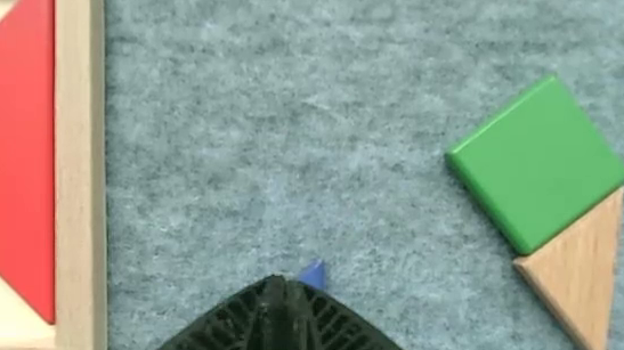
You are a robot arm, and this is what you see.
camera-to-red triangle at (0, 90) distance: 0.14 m.
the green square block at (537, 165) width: 0.04 m.
